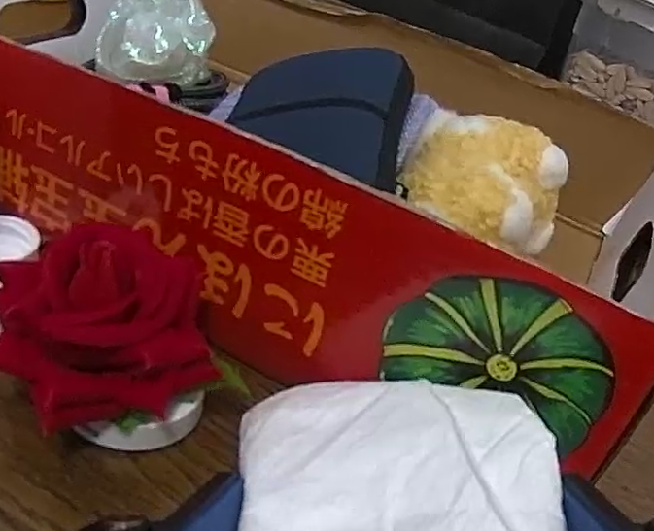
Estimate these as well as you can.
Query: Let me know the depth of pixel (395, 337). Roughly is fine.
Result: The depth is 19 cm.
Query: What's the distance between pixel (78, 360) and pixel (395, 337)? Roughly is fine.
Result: They're about 8 cm apart.
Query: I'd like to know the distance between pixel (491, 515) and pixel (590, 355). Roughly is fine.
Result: Straight line: 6 cm.
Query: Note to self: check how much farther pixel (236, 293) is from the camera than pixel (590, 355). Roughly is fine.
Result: Pixel (236, 293) is 4 cm farther back.
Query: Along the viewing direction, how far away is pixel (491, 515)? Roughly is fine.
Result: It's roughly 11 cm from the lens.
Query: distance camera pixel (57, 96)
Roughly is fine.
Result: About 20 cm.
